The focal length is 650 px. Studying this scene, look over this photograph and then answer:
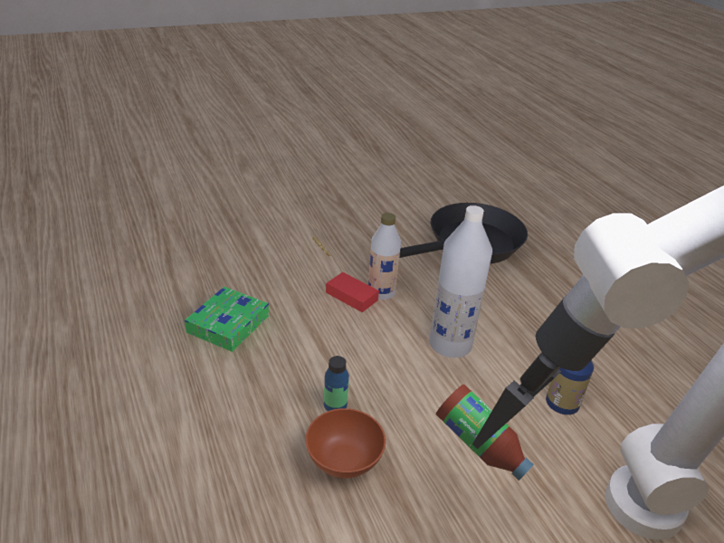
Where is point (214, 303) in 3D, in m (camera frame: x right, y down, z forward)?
(-0.301, 0.065, 1.330)

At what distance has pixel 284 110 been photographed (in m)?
2.252

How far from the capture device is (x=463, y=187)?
6.139 feet

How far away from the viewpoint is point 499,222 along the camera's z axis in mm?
1693

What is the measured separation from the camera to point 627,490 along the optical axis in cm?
101.6

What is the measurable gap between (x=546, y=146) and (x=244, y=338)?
1.305m

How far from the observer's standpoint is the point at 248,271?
1485 millimetres

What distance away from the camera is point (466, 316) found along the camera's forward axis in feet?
4.036

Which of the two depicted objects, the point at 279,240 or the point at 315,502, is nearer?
the point at 315,502

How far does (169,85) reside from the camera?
238.1 cm

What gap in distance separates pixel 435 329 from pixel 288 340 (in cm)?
29.3

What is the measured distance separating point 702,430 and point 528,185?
1.124m

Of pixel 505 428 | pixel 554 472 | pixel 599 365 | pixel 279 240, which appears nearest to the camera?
pixel 505 428

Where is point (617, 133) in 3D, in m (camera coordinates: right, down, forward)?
(0.884, -0.477, 2.260)

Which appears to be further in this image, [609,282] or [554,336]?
[554,336]

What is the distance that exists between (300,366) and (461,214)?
682mm

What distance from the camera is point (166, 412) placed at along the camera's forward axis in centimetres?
113.6
